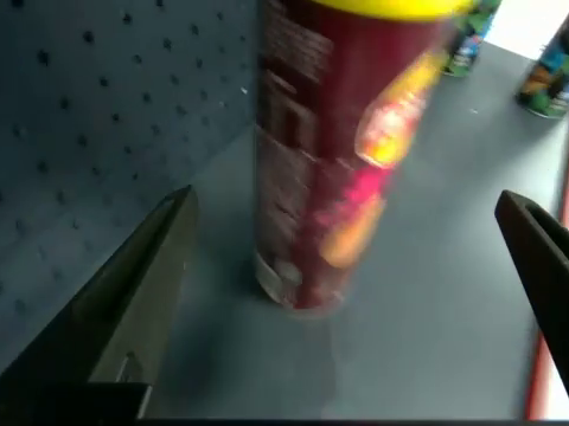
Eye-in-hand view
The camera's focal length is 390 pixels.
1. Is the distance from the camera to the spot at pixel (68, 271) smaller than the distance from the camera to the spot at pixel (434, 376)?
No
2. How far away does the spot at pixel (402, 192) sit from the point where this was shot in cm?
32.5
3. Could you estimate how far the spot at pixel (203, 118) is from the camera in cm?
31.4
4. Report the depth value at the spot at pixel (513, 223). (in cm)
11.0
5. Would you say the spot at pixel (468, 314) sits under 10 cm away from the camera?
No
